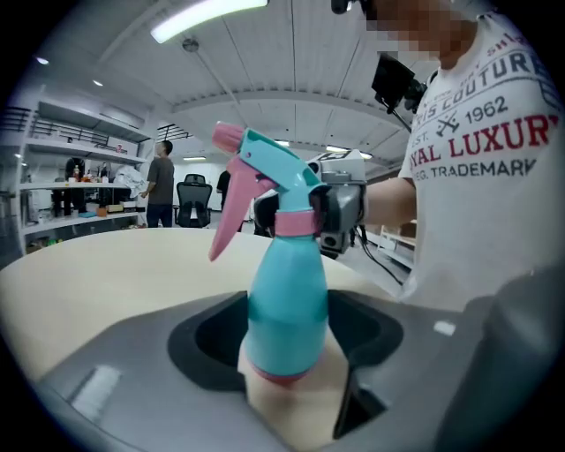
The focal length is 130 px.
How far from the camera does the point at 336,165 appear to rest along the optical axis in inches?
6.70

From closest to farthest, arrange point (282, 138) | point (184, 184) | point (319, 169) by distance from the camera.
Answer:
point (319, 169) → point (184, 184) → point (282, 138)

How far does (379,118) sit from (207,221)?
350.0 cm

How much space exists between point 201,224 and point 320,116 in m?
3.137

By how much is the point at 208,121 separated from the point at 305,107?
8.091 ft

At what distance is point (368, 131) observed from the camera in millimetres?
2436

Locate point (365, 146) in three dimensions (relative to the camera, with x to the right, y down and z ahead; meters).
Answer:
(2.318, -2.330, 3.228)

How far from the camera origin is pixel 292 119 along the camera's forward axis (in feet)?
8.528

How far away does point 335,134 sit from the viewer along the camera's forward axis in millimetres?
2965

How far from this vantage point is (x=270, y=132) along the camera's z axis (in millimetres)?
3313

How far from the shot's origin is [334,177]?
6.63 inches

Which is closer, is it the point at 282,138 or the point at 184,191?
the point at 184,191

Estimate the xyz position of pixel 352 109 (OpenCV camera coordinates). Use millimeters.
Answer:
(1143, -1999, 1702)

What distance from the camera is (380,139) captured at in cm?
264.3

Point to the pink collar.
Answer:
[293, 222]

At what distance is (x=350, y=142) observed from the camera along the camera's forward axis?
3.210 metres

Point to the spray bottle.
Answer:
[287,305]

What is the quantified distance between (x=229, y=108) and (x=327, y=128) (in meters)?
2.298

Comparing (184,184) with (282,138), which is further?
(282,138)
